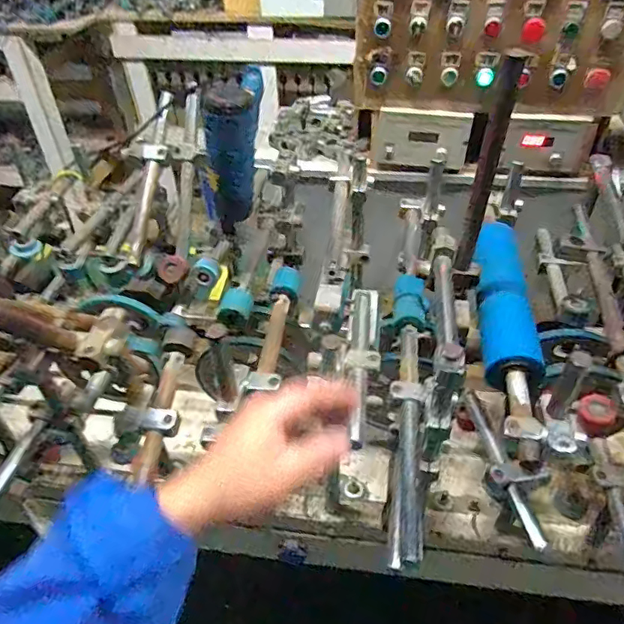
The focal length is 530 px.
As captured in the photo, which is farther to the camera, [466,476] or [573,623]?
[573,623]

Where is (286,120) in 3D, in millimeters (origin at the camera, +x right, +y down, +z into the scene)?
(-60, -459, 1276)

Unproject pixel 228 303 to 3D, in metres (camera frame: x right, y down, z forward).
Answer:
(-0.140, -0.014, 0.891)

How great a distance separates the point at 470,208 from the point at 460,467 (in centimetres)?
49.3

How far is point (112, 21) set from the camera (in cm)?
244.2

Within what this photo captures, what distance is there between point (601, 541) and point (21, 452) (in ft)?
2.950

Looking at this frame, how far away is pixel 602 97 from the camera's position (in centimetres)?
97.2

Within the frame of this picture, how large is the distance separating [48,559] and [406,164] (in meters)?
0.959

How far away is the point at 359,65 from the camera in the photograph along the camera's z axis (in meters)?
1.018

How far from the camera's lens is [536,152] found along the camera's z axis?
1034 mm

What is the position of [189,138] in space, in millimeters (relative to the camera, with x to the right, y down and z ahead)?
(-230, -326, 1000)

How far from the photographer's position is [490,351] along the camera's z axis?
28.91 inches

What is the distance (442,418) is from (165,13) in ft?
8.012

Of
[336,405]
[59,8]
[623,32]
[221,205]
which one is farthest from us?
[59,8]

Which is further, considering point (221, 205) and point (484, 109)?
point (484, 109)

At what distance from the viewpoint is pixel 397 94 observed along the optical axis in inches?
40.78

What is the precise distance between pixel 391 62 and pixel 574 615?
1.335m

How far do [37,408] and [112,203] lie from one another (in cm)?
50.6

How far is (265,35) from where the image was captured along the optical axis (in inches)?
89.16

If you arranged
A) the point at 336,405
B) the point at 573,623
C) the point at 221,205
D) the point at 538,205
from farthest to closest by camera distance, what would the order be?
the point at 573,623
the point at 538,205
the point at 221,205
the point at 336,405

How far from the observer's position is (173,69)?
8.704 ft

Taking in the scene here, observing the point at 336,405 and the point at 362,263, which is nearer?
the point at 336,405

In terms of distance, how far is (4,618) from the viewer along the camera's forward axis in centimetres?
33.0
